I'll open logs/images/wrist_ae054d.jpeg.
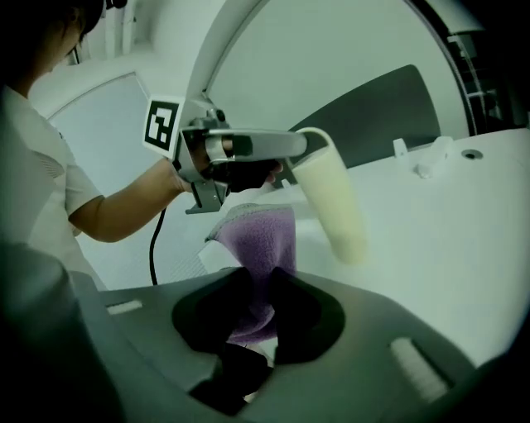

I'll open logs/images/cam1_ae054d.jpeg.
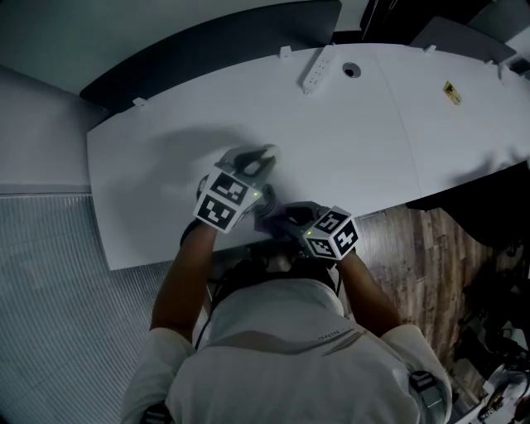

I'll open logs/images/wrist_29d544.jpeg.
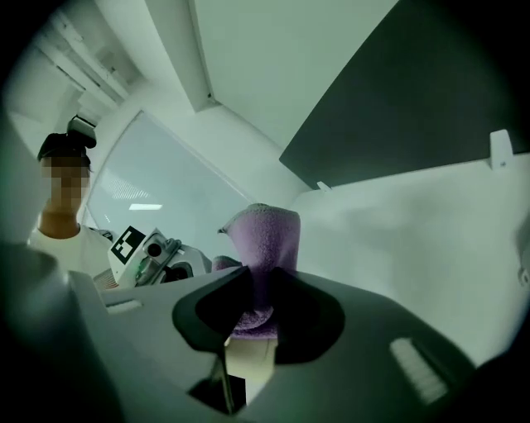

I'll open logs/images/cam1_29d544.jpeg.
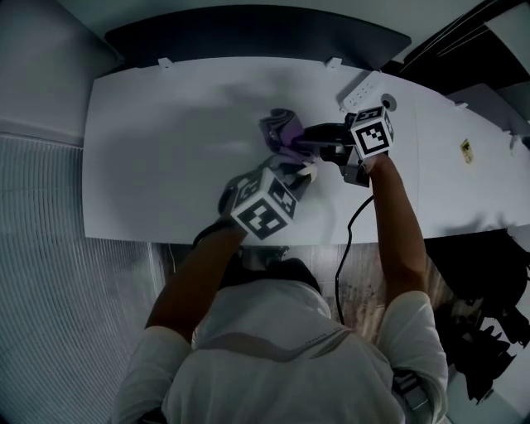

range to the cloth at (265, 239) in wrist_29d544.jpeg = 0.102 meters
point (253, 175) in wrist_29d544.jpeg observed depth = 0.921 meters
